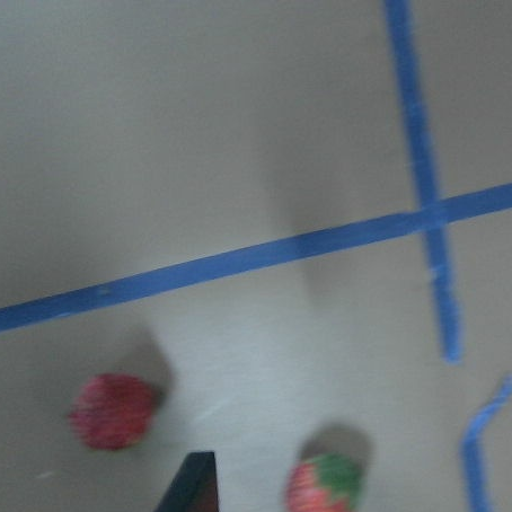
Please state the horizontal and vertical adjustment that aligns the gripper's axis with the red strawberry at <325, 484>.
1.6 cm to the left / 3.0 cm down
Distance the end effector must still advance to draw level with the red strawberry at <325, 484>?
approximately 4.2 cm
